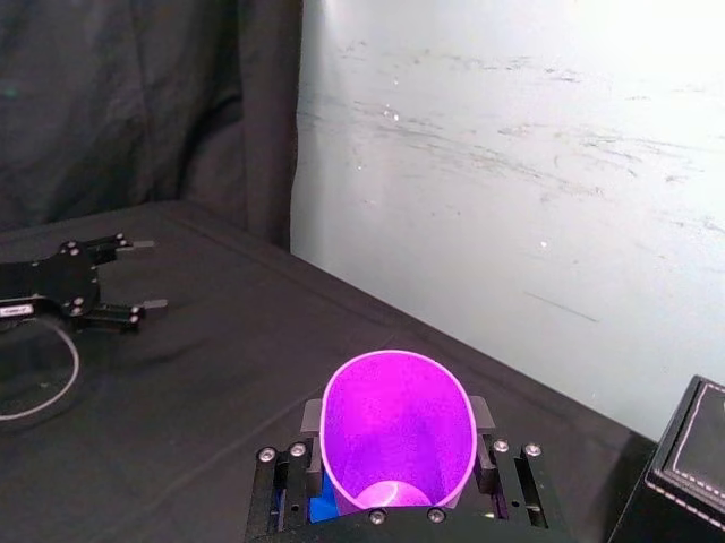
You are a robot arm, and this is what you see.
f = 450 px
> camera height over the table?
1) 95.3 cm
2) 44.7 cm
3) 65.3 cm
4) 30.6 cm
4
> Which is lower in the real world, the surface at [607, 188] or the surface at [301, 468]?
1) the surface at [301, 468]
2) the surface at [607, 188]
2
